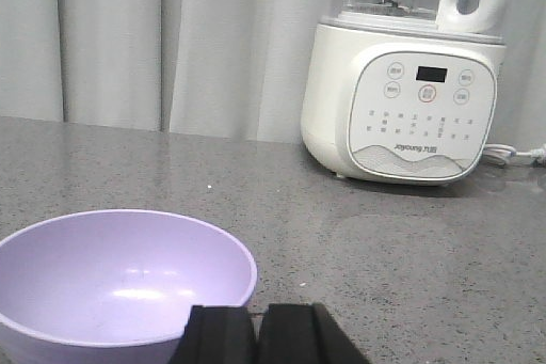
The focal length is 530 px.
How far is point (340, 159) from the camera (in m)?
0.59
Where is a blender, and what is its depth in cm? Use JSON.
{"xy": [407, 54], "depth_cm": 53.3}
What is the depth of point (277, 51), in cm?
71.3
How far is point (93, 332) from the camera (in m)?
0.29
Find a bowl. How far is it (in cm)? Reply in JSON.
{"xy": [87, 295], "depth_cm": 31.0}
